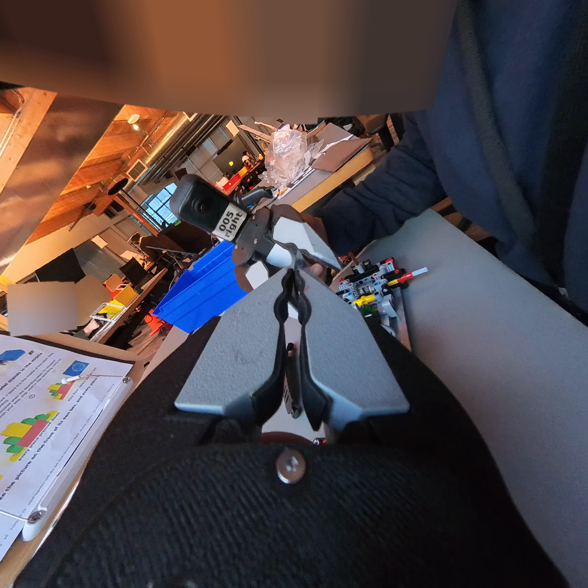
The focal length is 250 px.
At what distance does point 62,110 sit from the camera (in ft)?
11.26

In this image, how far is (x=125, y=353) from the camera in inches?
19.78

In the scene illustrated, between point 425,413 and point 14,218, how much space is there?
6.79m

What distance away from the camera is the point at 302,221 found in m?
0.22

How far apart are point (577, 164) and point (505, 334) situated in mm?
115

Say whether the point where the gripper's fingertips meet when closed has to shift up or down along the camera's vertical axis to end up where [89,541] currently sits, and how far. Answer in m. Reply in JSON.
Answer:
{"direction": "down", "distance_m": 0.056}

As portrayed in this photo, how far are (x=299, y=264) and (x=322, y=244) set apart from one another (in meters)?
0.03

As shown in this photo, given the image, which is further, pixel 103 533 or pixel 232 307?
pixel 232 307

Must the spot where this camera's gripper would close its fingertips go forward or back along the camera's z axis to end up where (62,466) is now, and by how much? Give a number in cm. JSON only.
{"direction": "forward", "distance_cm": 18.1}

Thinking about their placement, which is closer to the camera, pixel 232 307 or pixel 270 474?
pixel 270 474

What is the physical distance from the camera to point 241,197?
90.7 centimetres

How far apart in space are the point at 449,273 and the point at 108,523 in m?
0.30

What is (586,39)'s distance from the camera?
0.345 feet

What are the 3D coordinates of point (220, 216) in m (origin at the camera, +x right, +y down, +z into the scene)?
(-0.081, -0.085, 0.269)

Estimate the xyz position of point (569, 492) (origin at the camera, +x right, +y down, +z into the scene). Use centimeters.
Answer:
(13.4, 9.7, 12.0)

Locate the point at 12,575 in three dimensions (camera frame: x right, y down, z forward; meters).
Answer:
(-0.298, 0.298, 0.261)

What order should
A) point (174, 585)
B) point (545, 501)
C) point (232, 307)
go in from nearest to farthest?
point (174, 585) < point (232, 307) < point (545, 501)

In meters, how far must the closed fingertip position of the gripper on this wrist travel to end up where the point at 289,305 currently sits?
0.05

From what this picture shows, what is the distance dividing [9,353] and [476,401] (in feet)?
2.15

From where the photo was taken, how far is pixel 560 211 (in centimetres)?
14.2

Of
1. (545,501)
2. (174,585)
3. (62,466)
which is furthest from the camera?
(62,466)

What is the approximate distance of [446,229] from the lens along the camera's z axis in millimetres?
307

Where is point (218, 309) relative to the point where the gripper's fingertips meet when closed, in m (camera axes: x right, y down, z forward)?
(-0.181, 0.052, 0.441)

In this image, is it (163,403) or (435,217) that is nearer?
(163,403)

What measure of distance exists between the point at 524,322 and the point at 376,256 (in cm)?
20.3

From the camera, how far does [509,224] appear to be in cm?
19.0

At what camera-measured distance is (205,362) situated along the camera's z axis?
0.08 metres
